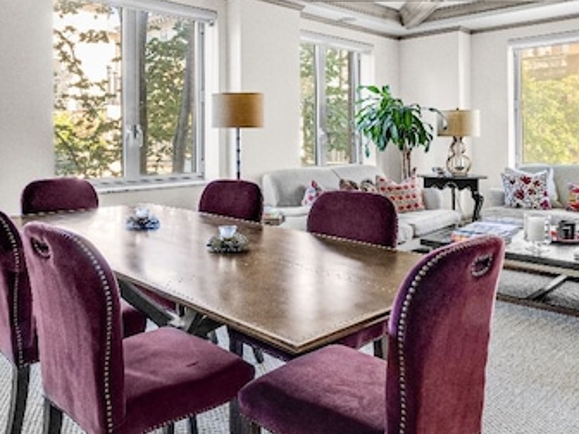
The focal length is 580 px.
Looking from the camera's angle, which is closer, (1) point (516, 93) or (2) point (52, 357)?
(2) point (52, 357)

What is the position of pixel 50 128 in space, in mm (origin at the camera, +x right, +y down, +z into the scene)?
(-1711, -635, 3996)

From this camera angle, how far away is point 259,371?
301cm

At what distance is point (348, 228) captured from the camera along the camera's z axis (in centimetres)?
256

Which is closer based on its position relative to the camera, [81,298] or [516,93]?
[81,298]

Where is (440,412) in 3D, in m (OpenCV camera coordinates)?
(0.36, 0.48, 1.52)

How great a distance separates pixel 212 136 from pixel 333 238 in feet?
9.98

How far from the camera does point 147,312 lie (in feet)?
7.12

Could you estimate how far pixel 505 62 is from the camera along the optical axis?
6.92m

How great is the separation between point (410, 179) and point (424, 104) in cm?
169

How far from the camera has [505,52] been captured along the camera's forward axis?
691 cm

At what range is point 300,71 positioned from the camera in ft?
20.2

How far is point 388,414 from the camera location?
1459 mm

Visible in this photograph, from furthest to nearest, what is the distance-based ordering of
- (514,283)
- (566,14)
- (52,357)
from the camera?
(566,14), (514,283), (52,357)

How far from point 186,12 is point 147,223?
2907 mm

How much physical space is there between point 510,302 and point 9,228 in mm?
3272

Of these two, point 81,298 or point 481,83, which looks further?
point 481,83

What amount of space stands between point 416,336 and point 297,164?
14.8 feet

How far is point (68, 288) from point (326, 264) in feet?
2.92

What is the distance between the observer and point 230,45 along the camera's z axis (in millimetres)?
5237

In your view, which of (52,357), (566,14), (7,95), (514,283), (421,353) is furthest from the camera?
(566,14)

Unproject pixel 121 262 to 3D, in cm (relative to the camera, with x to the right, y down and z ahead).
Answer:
(-59, 16, 201)

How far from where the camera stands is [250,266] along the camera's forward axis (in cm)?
201
